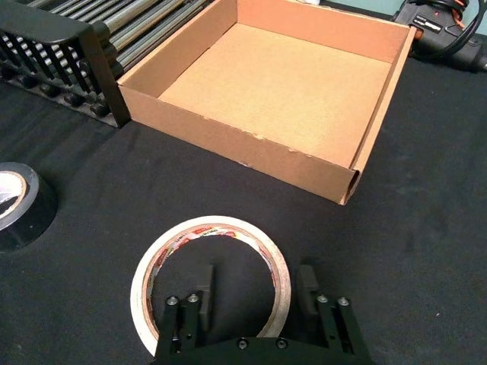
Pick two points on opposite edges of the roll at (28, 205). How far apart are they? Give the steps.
Actual span: about 5.4 cm
Edges: (28, 166), (28, 243)
Span in pixels = 243 - 166 = 77 px
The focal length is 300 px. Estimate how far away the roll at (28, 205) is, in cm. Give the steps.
Depth = focal length * actual span / span in pixels = 300 * 5.4 / 77 = 21.0 cm
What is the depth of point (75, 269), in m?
0.191
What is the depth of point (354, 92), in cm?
28.7
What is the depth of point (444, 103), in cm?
27.6
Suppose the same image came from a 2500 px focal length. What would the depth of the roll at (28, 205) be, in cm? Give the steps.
Depth = focal length * actual span / span in pixels = 2500 * 5.4 / 77 = 175.3 cm
